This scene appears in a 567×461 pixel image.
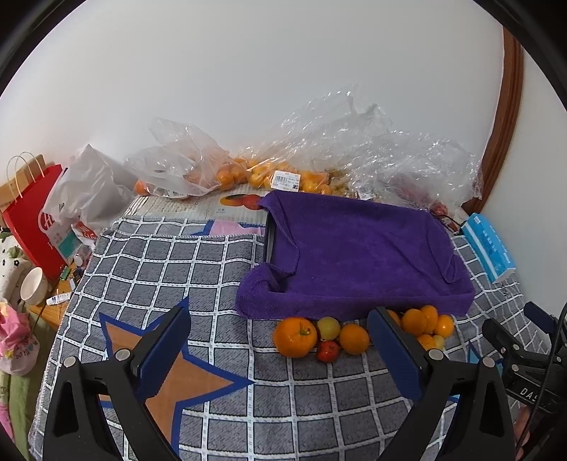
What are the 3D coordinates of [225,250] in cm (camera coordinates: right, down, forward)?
(-8.2, 2.8, 30.1)

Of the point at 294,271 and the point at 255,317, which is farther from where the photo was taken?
the point at 294,271

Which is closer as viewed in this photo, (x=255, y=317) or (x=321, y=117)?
(x=255, y=317)

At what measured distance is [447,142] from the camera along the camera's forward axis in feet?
0.849

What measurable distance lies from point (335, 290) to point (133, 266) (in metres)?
0.283

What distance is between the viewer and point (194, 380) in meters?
0.163

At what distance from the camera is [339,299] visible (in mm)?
219

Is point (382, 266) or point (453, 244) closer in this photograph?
point (382, 266)

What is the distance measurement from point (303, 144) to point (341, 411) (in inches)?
16.56

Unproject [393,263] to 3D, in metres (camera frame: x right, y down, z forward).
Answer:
(0.172, 0.049, 0.311)

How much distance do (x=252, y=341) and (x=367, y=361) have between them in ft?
0.426

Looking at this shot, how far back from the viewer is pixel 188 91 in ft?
1.223

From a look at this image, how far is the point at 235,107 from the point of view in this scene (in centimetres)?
40.9

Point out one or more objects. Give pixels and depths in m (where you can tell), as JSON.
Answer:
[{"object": "checked cloth", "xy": [168, 262], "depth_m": 0.275}, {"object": "dark tray", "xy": [271, 237]}, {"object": "largest orange", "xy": [296, 336], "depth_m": 0.186}, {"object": "small red fruit", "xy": [327, 350], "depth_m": 0.192}]

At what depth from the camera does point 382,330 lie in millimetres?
89

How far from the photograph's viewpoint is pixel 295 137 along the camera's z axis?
39.1cm

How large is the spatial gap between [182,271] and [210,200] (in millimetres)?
164

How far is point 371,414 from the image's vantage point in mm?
147
